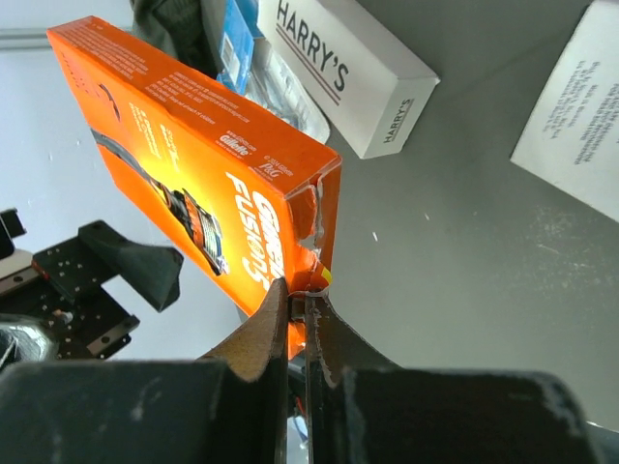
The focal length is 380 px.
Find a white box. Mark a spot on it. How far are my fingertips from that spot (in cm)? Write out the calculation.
Where the fingertips would meet: at (299, 286), depth ≈ 14.9 cm
White box: at (368, 82), depth ≈ 21.0 cm
Ahead = object depth - fingertip depth = 21.0 - 14.9 = 6.1 cm
Right of the fingertips ≈ 3.7 cm
Down from the fingertips ≈ -10.5 cm
Total distance = √(ahead² + right² + down²) = √(6.1² + 3.7² + (-10.5)²) = 12.7 cm
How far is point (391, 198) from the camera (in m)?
0.27
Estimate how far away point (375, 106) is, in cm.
21.1
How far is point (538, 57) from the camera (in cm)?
16.2
